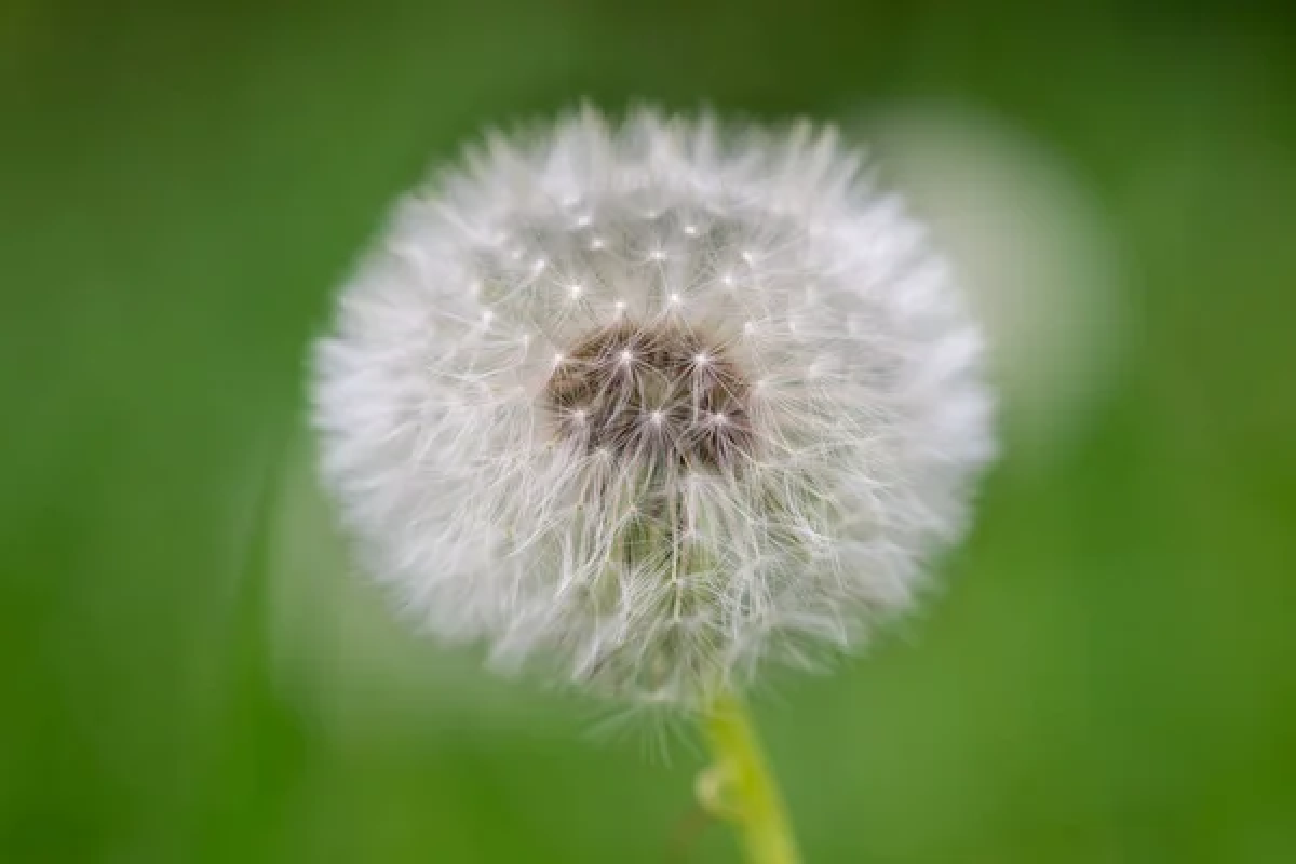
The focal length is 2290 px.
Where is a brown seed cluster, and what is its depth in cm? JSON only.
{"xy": [653, 398], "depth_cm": 15.7}
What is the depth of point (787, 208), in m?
0.171
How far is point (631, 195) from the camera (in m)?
0.168
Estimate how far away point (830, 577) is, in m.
0.158
